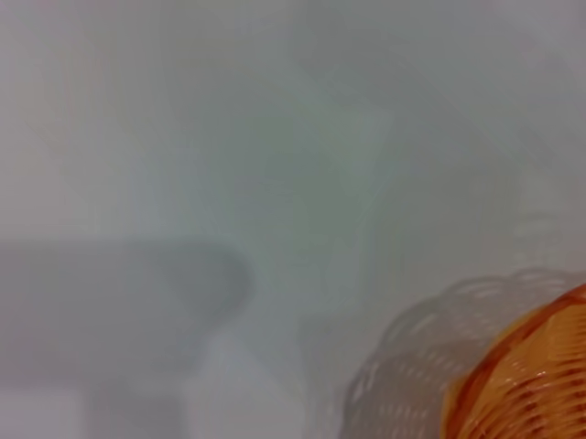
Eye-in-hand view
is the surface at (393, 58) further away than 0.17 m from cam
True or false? True.
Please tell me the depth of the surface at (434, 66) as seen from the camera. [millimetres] Close to 263 mm.
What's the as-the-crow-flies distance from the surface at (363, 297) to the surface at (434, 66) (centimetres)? Roughly 11.7 cm.
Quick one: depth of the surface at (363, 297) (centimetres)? 22.3 cm or so.
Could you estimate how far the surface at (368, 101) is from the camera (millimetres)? 251 mm, roughly.
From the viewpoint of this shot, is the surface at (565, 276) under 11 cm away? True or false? False.
